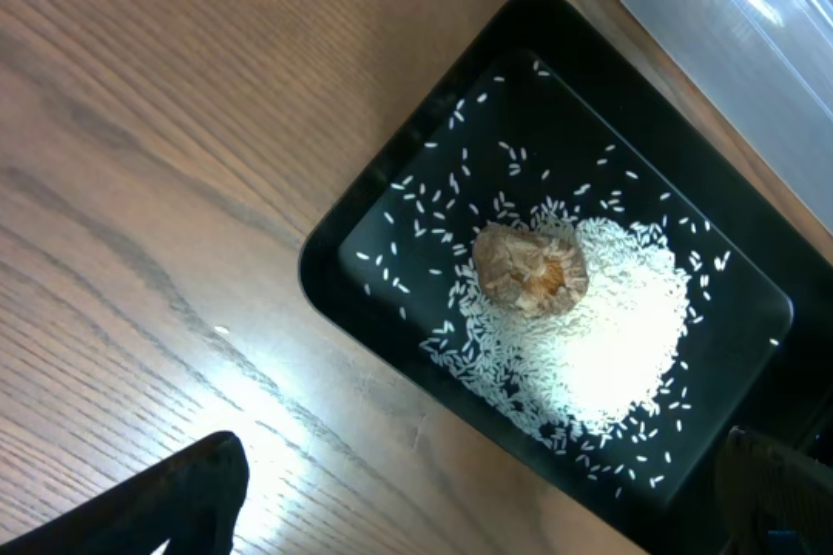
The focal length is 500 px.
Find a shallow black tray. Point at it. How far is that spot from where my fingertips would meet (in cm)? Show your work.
Where the fingertips would meet: at (478, 455), depth ≈ 9.5 cm
Shallow black tray: at (759, 384), depth ≈ 31.5 cm
Forward = object depth - fingertip depth = 31.5 - 9.5 = 22.0 cm
Right of the fingertips ≈ 17.6 cm
Down from the fingertips ≈ 3.4 cm
Straight-line distance = sqrt(forward^2 + right^2 + down^2) = sqrt(22.0^2 + 17.6^2 + 3.4^2) = 28.4 cm
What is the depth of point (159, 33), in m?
0.238
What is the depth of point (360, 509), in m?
0.266
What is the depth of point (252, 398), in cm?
25.2
